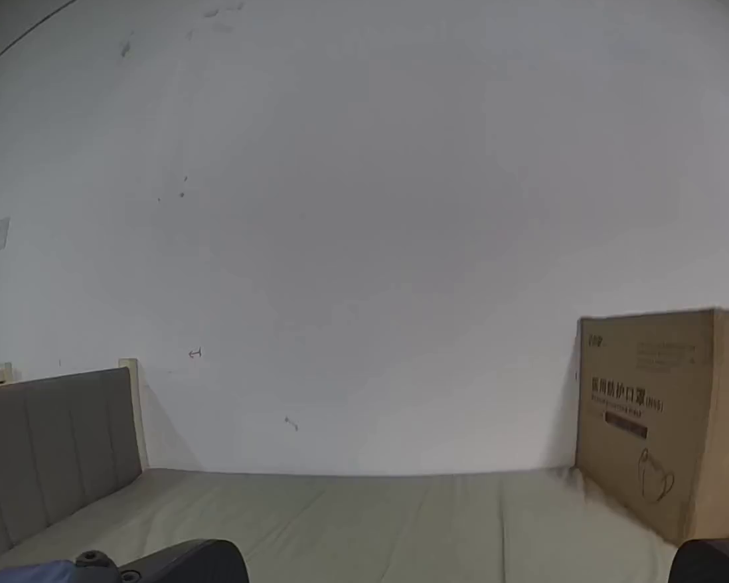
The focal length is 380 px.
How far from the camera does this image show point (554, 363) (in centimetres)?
106.4

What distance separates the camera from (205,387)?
1175 millimetres

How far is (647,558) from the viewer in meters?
0.431

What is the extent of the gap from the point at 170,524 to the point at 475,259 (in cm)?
111.0

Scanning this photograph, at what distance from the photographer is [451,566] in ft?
1.785

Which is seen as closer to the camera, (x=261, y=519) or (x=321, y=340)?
(x=261, y=519)

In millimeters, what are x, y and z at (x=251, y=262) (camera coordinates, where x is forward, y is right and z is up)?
(1202, -363, 100)

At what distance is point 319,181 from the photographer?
3.958ft

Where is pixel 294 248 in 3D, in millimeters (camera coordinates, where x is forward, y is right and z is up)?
(1191, -222, 137)

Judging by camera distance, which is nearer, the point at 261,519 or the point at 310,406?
the point at 261,519

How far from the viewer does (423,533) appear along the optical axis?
2.234 ft

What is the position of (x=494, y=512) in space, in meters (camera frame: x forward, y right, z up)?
(0.744, 0.293, -0.522)

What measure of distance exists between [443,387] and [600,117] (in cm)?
113.2

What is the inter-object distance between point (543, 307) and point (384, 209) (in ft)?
1.925

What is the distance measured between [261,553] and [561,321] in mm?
1054

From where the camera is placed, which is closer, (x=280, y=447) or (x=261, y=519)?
(x=261, y=519)

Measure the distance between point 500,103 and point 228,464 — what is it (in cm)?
152.0

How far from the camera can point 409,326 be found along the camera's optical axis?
3.692 feet

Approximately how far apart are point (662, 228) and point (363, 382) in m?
1.176

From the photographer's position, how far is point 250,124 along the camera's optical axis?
1263 mm

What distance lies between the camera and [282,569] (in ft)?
1.846
